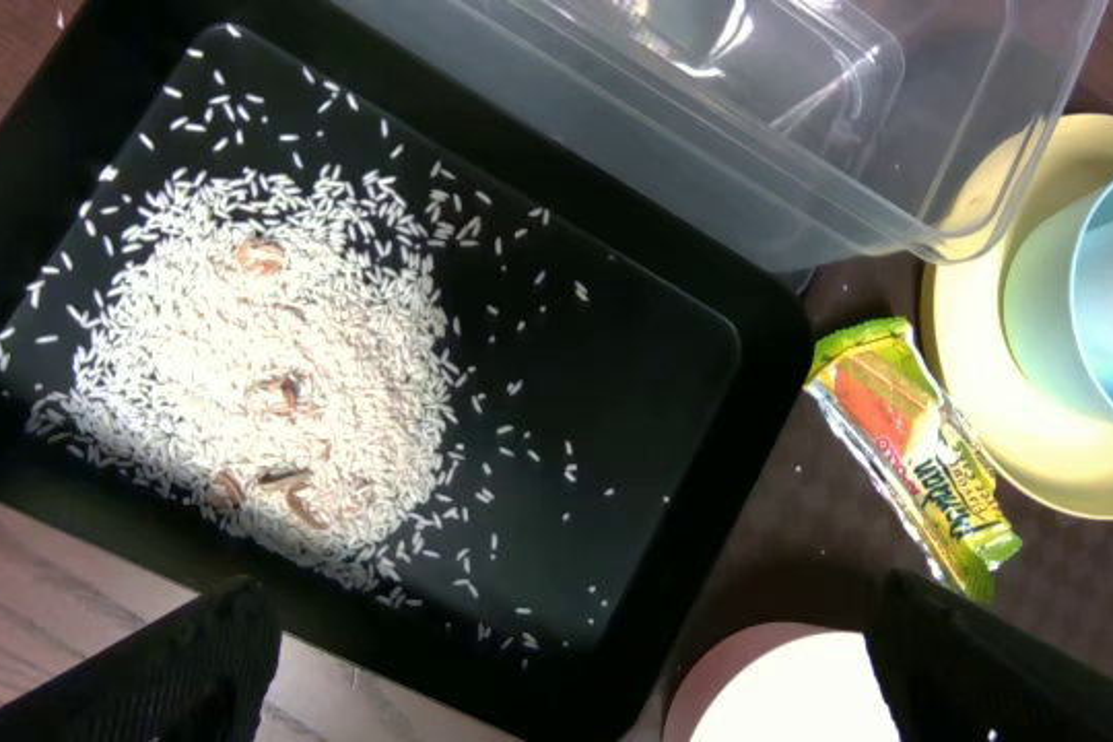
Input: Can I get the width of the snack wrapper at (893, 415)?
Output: I'd estimate 4.8 cm.
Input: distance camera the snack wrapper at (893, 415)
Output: 29.6 cm, roughly.
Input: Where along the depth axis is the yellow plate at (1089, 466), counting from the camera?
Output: Estimated at 31.7 cm.
